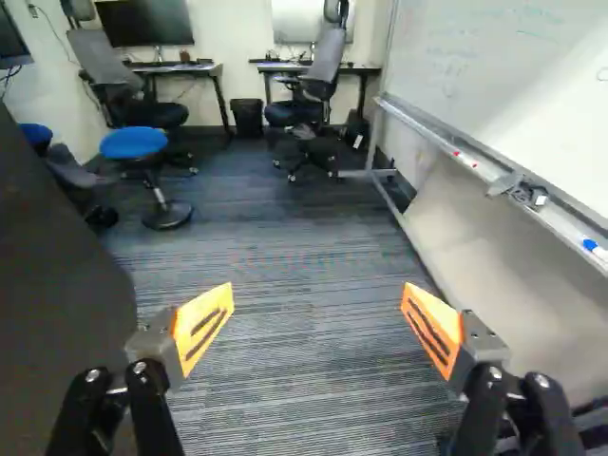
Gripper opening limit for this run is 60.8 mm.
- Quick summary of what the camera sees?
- An office space with desks, monitors, rolling chairs, a blue-topped stool and a whiteboard on the right, with two orange-tipped gripper fingers in the foreground.
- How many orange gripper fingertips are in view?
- There are two orange fingertips.
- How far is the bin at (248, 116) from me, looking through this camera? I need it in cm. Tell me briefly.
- The bin at (248, 116) sits about 264cm away.
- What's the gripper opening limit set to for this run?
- It's set to 60.8 mm.
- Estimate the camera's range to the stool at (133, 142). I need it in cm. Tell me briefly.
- Around 120cm.
